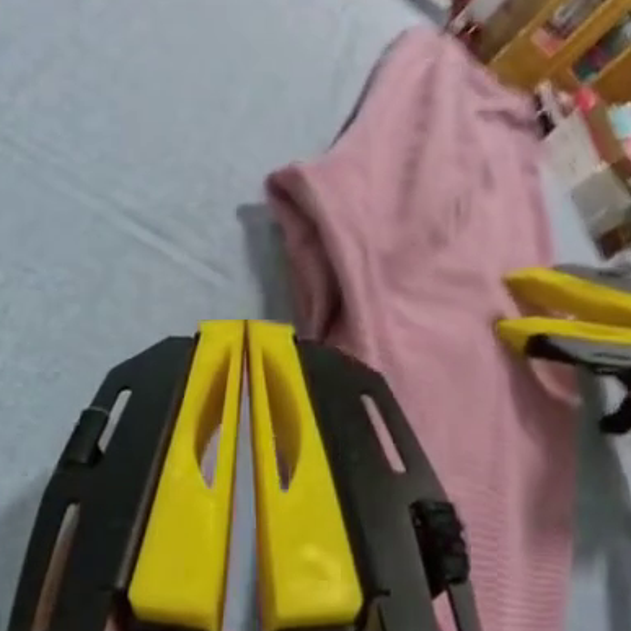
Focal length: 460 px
Not the pixel distance, the real one: how far is the spot at pixel (343, 66) from the spot at pixel (237, 62) (cm)? Return JSON. -> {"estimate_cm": 13.2}
In this picture, how far from the camera is the spot at pixel (475, 302) (cm)? Return JSON. -> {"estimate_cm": 35.7}
Does the spot at pixel (237, 62) lie beyond 60 centimetres of the camera? Return JSON. -> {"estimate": false}
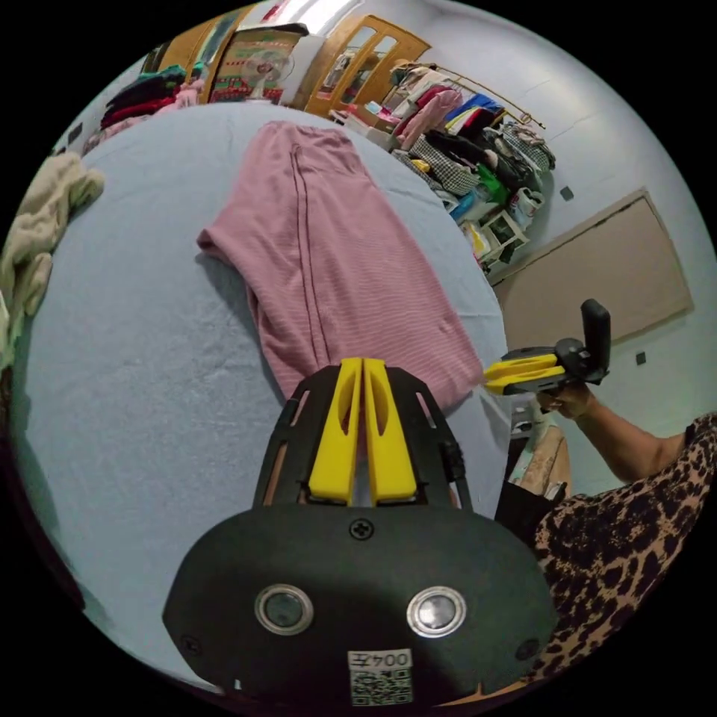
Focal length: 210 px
Not the pixel distance, the real one: how far is the spot at pixel (479, 279) from the spot at pixel (196, 323) (cm)? Return JSON. -> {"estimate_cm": 54.8}
In this picture, how far from the camera is the spot at pixel (196, 323) (cm)? Return JSON. -> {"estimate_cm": 16.6}
Does the spot at pixel (200, 280) lie beyond 10 centimetres of the camera? Return JSON. -> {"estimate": true}
